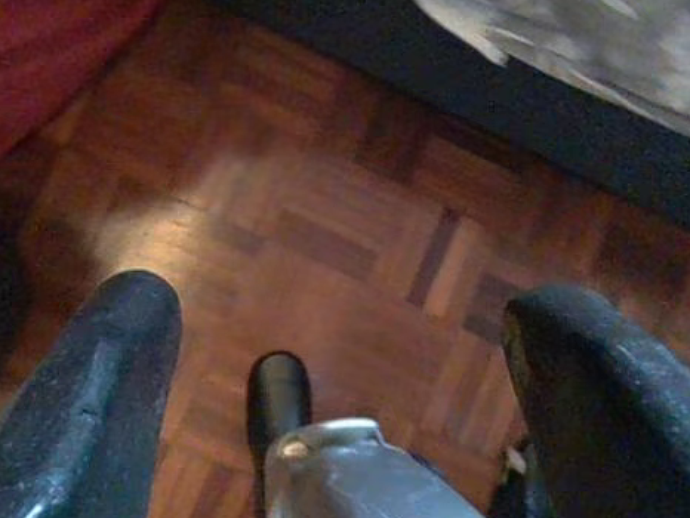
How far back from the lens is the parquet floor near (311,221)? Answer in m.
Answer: 0.685 m
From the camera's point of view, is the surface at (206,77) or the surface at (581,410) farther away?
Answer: The surface at (206,77)
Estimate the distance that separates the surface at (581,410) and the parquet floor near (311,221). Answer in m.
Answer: 0.613 m
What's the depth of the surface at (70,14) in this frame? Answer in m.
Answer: 0.561 m
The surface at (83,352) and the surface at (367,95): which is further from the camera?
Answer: The surface at (367,95)
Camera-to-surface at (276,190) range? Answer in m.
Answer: 0.680 m
